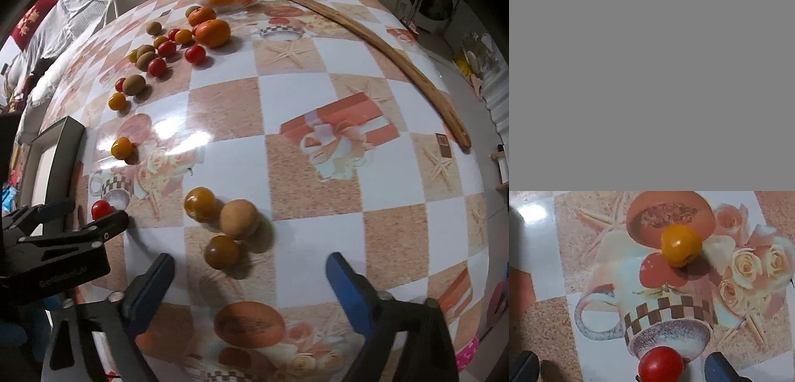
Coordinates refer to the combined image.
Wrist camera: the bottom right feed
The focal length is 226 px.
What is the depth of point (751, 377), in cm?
11.1
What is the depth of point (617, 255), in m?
0.124
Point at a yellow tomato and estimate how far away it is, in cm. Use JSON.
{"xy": [680, 245], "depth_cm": 10.5}
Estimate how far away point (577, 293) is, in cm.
12.3
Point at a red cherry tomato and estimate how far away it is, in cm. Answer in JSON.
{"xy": [660, 368], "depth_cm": 10.0}
